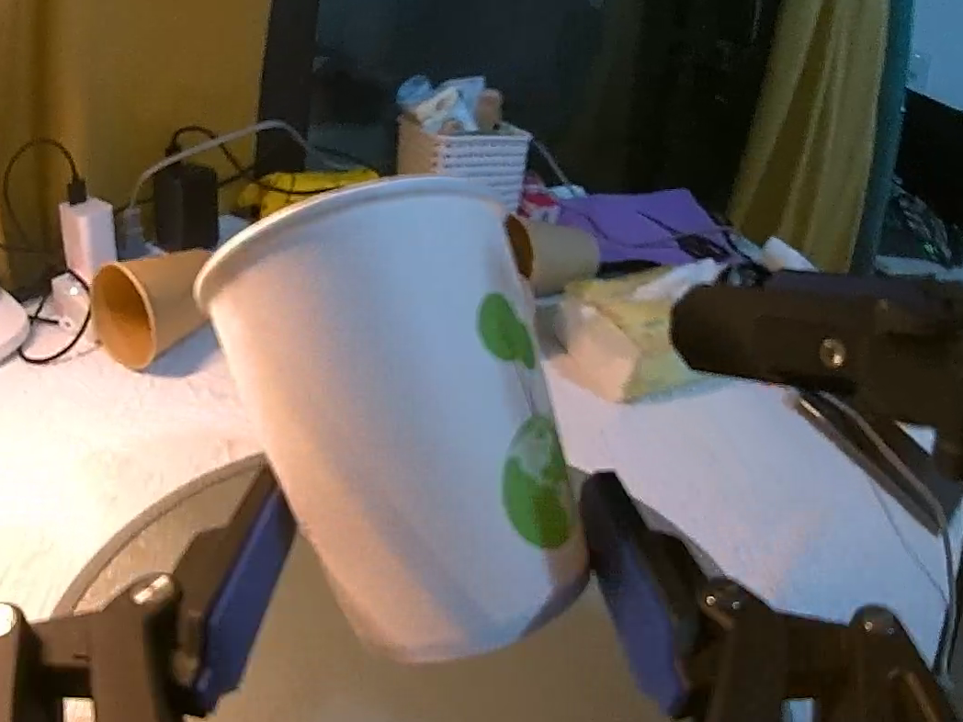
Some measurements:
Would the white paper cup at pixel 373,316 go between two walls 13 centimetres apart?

Yes.

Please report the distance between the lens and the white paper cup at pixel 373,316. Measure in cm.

9.0 centimetres.

